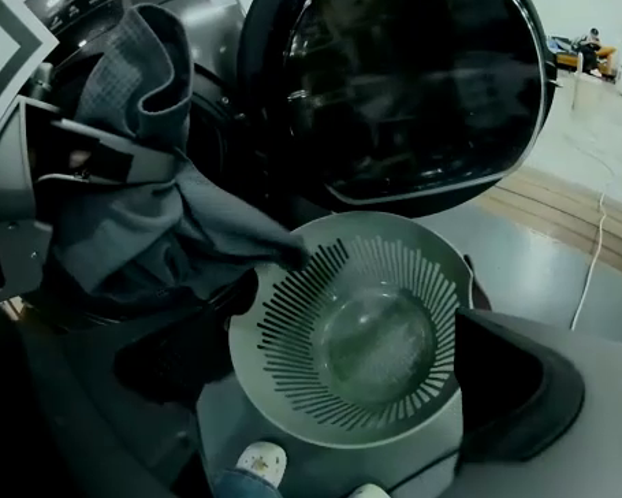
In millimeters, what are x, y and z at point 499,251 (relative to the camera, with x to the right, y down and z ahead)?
(527, 28, 449)

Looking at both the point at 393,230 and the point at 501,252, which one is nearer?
the point at 393,230

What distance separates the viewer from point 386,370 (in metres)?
0.444

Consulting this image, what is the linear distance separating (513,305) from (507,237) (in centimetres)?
22.2

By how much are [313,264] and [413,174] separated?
10.77 inches

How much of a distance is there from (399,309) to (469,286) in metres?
0.300

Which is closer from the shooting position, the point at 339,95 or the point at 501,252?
the point at 339,95

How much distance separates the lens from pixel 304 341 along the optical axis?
19.13 inches

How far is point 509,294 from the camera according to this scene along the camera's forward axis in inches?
14.95

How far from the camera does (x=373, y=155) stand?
250 millimetres

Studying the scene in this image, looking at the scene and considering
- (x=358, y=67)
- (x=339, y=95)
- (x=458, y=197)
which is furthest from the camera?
(x=458, y=197)

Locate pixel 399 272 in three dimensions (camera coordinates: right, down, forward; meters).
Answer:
(0.193, 0.057, 0.431)

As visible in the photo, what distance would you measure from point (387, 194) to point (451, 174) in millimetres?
105

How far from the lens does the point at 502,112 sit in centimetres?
16.8

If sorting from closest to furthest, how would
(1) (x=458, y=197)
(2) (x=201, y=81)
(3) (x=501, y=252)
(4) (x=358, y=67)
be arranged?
(4) (x=358, y=67)
(2) (x=201, y=81)
(1) (x=458, y=197)
(3) (x=501, y=252)

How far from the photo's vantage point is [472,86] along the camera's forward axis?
6.13 inches

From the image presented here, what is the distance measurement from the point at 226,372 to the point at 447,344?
58.2 cm

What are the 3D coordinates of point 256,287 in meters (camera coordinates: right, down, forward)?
(-0.103, 0.074, 0.391)

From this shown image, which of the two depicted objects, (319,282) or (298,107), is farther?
(319,282)

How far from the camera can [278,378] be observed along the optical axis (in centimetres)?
33.1

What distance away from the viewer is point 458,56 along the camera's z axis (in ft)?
0.432

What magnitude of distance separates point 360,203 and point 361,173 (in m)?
0.044

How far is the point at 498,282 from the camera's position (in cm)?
40.9
